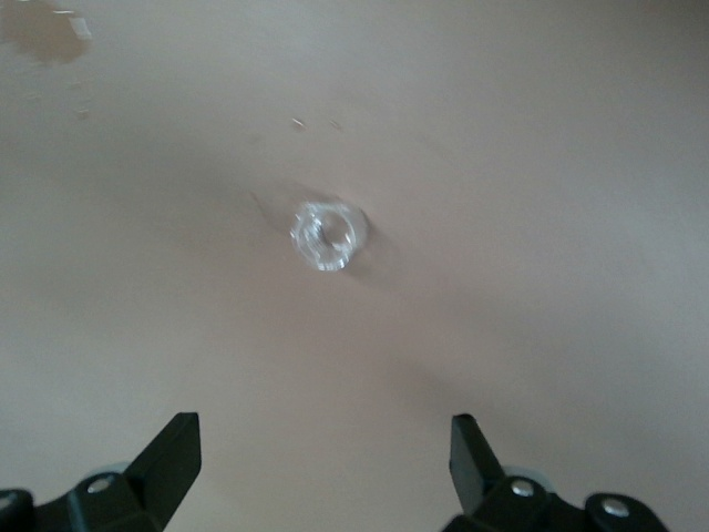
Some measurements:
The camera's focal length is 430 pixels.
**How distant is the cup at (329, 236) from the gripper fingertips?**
about 23.2 centimetres

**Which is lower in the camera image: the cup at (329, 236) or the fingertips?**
the fingertips

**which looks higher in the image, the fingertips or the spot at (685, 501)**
the fingertips

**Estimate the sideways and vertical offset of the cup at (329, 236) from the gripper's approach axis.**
1.2 centimetres to the left / 6.2 centimetres up

